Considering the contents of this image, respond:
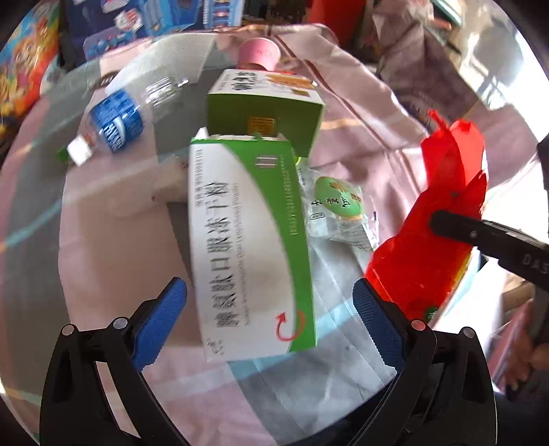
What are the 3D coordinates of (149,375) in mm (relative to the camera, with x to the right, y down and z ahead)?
(-91, 117, 110)

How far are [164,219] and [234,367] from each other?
0.14 meters

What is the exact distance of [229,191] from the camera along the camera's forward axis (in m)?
0.12

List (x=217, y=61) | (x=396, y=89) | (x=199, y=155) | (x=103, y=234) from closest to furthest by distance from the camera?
(x=199, y=155)
(x=103, y=234)
(x=217, y=61)
(x=396, y=89)

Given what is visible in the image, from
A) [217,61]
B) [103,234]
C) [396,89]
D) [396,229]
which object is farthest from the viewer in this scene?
[396,89]

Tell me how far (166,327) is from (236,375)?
0.08 metres

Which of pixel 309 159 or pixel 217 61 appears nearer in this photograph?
pixel 309 159

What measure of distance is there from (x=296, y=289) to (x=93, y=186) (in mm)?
228

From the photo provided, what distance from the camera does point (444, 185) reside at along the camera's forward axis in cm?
11.5

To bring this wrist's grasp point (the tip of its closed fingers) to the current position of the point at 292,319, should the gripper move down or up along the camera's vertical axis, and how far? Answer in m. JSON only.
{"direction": "down", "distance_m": 0.024}

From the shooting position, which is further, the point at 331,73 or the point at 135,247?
the point at 331,73

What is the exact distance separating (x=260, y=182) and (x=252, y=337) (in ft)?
0.31

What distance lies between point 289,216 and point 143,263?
123 mm

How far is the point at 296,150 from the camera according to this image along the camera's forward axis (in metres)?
0.18

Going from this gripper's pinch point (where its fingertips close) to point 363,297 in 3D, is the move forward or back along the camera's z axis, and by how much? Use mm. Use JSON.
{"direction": "back", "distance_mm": 34}

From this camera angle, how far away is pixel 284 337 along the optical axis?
11.7 centimetres

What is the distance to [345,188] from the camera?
0.552ft

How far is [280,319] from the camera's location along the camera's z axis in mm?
118

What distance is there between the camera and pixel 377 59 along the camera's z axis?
48.9cm

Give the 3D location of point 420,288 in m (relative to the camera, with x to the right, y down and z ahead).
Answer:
(0.116, 0.050, 0.123)

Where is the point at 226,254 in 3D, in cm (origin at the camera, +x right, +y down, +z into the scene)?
(-2.4, 1.8, 11.9)

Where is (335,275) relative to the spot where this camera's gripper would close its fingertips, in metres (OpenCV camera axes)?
(0.059, 0.011, 0.044)

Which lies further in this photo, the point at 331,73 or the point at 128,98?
the point at 331,73

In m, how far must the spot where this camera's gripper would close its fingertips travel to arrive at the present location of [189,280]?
0.07

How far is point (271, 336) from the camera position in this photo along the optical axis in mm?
115

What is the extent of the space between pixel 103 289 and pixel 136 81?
218 millimetres

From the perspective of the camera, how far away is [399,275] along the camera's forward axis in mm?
134
